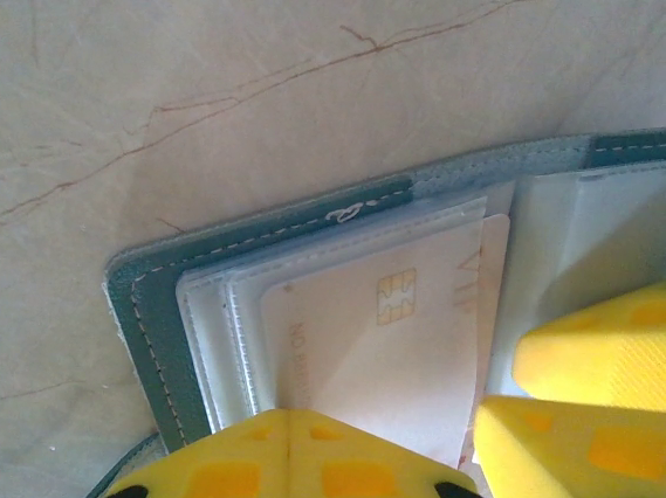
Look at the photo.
- wrist-cam vertical offset from the gripper axis to the pale credit card at (370, 334): Up 1.9 centimeters
- lateral move to align with the pale credit card at (370, 334): Right 1.6 centimeters
- forward reach from the fingertips to the pale credit card at (370, 334): 0.7 centimeters
